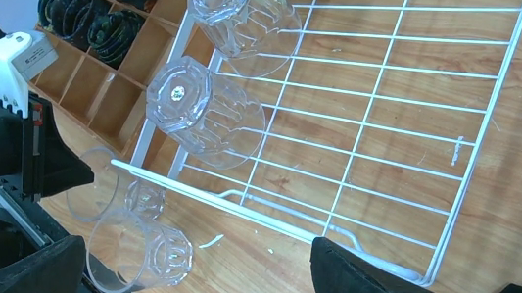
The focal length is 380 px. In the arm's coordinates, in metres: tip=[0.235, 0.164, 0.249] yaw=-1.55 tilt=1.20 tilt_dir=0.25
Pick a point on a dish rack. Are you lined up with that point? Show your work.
Dish rack: pixel (379, 108)
Spot straight below the gripper: (336, 279)
Offset right in the image ≈ 0.055 m
Offset up in the image ≈ 0.156 m
Image right, in the arm's axes = (cos(yaw), sin(yaw)) = (cos(-1.55), sin(-1.55)) = (0.021, -1.000)
Image up, in the arm's axes = (-sin(yaw), cos(yaw)) = (1.000, 0.021)
Move = offset right · image right + offset up · image up = 0.055 · (0.021, -1.000) + 0.156 · (1.000, 0.021) = (0.157, -0.052) m
Target = tip + move = (0.235, 0.164) + (0.157, -0.052) = (0.392, 0.112) m
Length of the move = √(0.157² + (-0.052)²) = 0.165 m
Lined up (within 0.02 m)? 0.165 ≥ 0.02, so no
